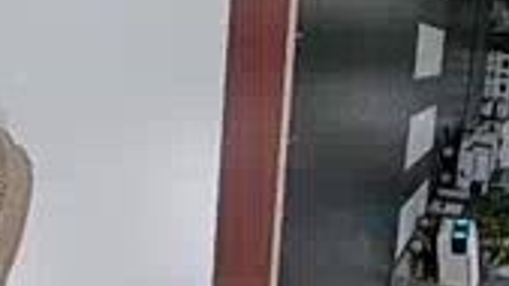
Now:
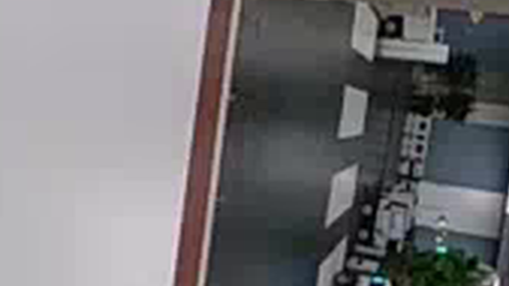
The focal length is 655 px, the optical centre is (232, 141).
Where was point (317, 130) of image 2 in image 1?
[391, 71]
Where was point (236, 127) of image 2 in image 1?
[304, 69]
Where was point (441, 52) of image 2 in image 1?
out of view
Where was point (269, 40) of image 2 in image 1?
out of view
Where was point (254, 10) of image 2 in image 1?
out of view
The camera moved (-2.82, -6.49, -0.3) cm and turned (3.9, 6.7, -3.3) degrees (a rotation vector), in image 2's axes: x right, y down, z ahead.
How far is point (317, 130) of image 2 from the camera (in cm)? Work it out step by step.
Match in image 1: (391, 71)
Lens distortion: small
Without the rotation = (391, 71) rotated by (-3.9, -6.7, 3.3) degrees = (314, 124)
Disparity in y = 124 - 130 = -6 px, too small to triangulate
Estimated depth ≈ 565.5 cm
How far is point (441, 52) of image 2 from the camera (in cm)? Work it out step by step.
Match in image 1: out of view, so can't triangulate
Estimated depth ≈ 883.2 cm
